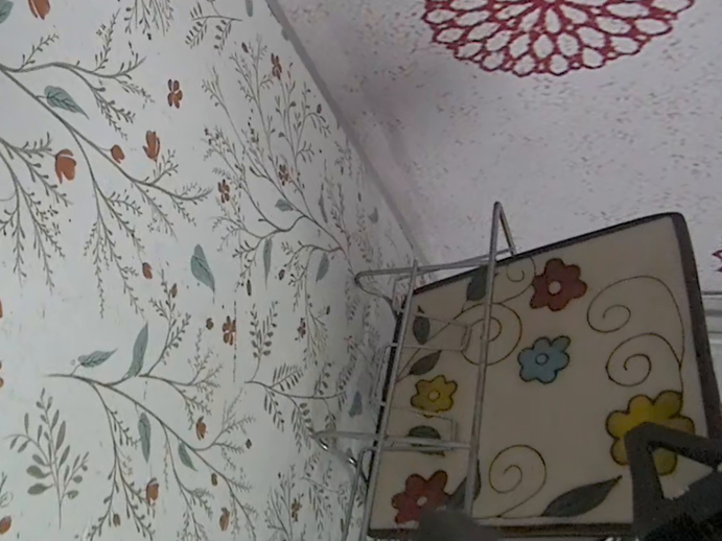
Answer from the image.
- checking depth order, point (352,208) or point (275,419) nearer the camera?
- point (275,419)
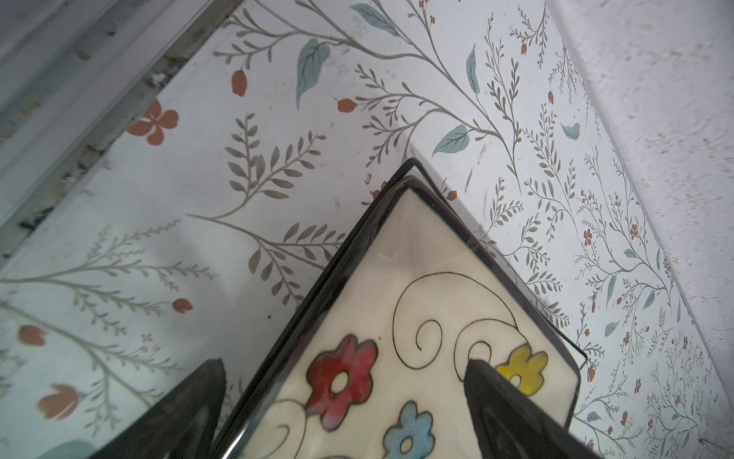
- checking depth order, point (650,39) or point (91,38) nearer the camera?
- point (91,38)
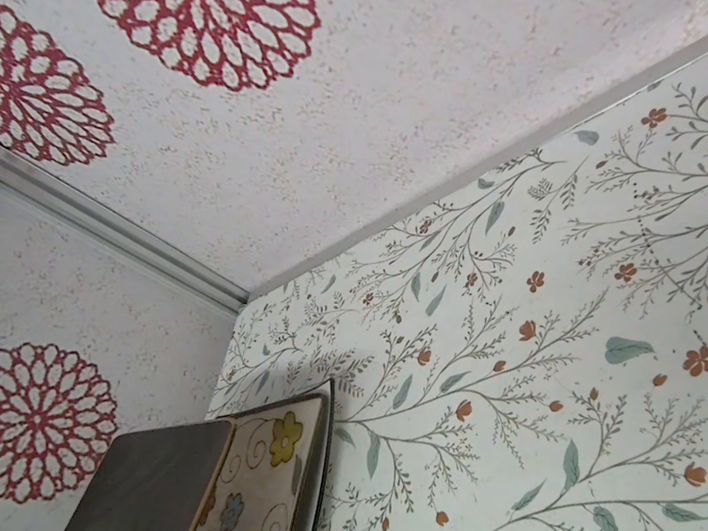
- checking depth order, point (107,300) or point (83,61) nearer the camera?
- point (83,61)
